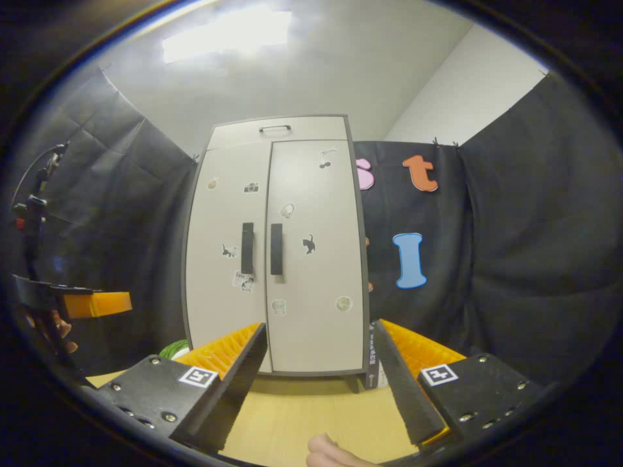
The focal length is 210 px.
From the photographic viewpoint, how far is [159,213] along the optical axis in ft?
2.869

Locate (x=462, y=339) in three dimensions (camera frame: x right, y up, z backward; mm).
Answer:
(870, -695, -810)

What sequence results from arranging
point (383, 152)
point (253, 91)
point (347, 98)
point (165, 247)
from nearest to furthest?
1. point (165, 247)
2. point (383, 152)
3. point (253, 91)
4. point (347, 98)

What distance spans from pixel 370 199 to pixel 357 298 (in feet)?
2.215

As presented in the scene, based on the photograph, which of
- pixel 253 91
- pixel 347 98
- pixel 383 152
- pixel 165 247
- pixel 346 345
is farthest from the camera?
pixel 347 98

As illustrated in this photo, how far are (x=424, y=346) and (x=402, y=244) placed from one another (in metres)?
0.924

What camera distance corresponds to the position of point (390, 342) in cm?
10.7

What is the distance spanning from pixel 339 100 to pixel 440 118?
0.987 metres

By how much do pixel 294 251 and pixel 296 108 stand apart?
6.247 feet

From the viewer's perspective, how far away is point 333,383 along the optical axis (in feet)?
1.739

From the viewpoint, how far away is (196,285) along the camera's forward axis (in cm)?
49.9

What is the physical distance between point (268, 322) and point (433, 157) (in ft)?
4.193

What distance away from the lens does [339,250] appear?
0.528 m

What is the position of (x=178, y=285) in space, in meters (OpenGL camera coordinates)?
(-0.703, -0.300, -0.894)

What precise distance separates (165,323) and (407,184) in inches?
61.30

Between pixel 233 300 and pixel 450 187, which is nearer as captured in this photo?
pixel 233 300

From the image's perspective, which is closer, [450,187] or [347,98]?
[450,187]

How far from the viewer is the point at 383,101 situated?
1.615 meters

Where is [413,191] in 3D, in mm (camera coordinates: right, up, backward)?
(539, 261, -991)

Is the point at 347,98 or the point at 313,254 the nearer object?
the point at 313,254

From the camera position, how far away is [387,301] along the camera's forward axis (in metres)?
0.890

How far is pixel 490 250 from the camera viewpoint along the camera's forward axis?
0.774 meters

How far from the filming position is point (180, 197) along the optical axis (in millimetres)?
1013
